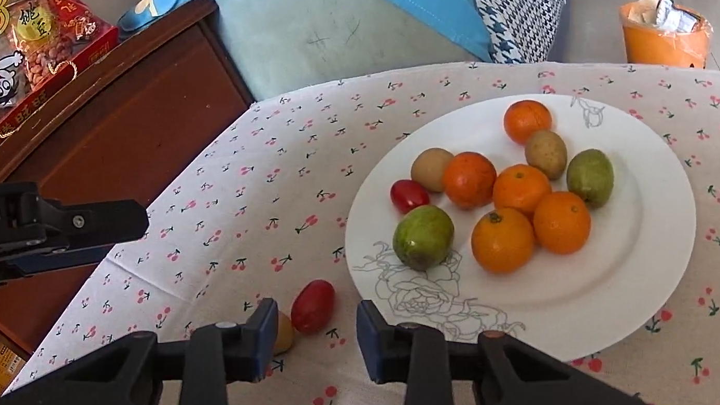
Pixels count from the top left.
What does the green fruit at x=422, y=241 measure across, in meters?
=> 0.032 meters
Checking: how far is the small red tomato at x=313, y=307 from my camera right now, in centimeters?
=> 19.5 centimeters
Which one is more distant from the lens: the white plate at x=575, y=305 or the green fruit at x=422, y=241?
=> the green fruit
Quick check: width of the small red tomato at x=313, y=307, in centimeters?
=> 2.1 centimeters
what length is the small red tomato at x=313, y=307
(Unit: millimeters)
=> 29 millimeters
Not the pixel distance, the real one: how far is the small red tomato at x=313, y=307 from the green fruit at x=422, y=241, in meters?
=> 0.065 meters
